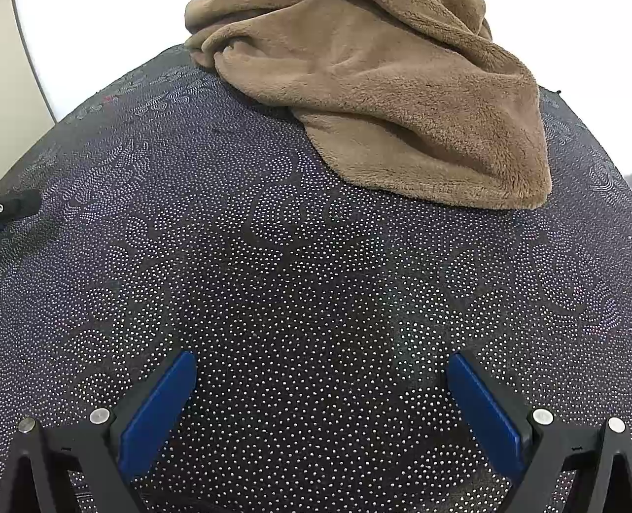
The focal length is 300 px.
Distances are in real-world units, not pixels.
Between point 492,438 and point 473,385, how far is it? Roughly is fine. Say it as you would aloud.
two centimetres

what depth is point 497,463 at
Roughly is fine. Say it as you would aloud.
six centimetres

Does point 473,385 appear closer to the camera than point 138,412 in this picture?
no

